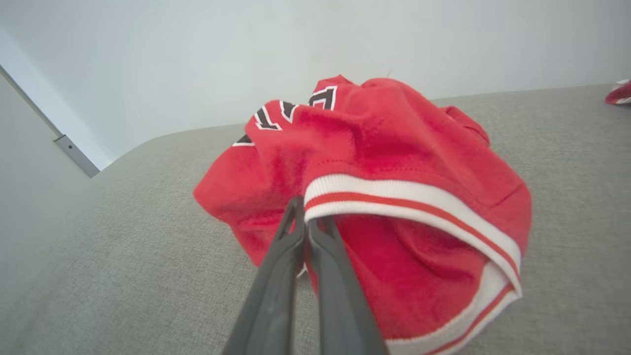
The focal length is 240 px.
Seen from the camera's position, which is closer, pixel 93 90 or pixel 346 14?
pixel 346 14

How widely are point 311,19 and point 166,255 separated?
18.76 inches

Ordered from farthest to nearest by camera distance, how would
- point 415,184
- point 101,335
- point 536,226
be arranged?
1. point 101,335
2. point 536,226
3. point 415,184

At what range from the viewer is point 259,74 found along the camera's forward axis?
55.8 cm

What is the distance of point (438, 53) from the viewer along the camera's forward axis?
1.412 feet

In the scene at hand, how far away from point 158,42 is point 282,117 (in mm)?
669

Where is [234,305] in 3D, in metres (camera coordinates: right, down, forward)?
(-0.058, 0.077, 0.168)

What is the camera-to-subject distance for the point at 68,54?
694 millimetres

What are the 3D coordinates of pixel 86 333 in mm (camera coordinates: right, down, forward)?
(-192, 114, 190)

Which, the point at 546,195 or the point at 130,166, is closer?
the point at 546,195

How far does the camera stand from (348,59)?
483mm

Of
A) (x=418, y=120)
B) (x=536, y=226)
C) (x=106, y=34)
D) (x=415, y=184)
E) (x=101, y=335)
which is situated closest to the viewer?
(x=415, y=184)

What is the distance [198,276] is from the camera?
194 millimetres

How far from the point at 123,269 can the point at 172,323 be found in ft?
0.32

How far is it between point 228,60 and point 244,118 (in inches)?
5.40

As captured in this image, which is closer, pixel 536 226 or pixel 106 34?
pixel 536 226

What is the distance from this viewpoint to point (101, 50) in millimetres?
650

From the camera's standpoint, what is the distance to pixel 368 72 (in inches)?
19.16

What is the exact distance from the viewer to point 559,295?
4.73 inches

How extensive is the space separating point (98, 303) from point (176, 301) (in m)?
0.09

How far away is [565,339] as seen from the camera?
0.11 m

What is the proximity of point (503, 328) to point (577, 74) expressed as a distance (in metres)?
0.51

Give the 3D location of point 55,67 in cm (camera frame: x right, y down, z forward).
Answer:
(-86.1, -42.4, 74.5)
